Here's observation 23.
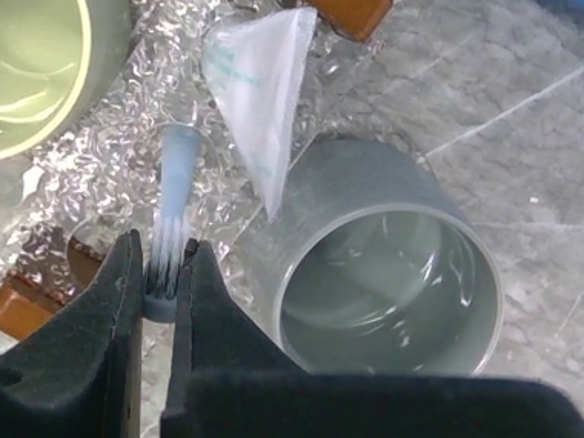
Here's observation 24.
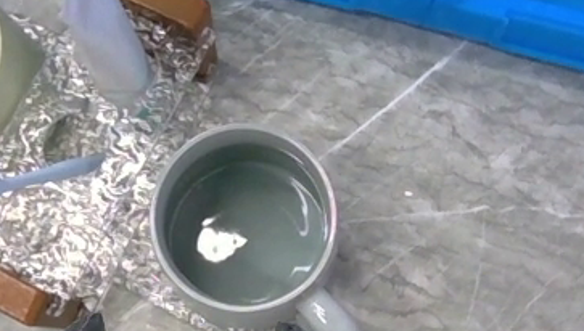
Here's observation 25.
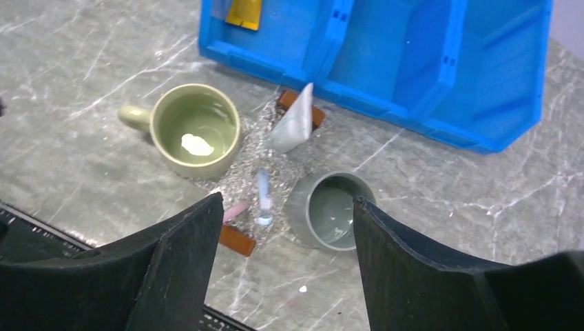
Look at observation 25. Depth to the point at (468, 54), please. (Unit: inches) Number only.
20.6
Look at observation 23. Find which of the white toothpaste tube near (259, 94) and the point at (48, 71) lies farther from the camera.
point at (48, 71)
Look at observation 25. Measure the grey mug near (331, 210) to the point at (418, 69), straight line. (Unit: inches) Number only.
9.3
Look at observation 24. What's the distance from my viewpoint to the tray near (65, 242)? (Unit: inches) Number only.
13.6
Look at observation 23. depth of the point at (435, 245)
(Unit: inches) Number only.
13.7
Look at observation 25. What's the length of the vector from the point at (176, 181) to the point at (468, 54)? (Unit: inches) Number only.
20.8
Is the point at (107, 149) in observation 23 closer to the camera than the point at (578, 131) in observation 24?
yes
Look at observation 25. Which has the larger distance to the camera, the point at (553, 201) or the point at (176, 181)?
point at (553, 201)
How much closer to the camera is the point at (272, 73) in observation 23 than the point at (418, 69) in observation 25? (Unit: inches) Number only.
10.6
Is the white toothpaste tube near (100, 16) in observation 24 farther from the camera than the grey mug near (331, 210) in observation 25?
no
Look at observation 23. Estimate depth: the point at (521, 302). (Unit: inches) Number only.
14.9
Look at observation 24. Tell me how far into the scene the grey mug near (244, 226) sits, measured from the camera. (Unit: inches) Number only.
16.3
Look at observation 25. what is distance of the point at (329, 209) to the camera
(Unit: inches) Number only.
16.7
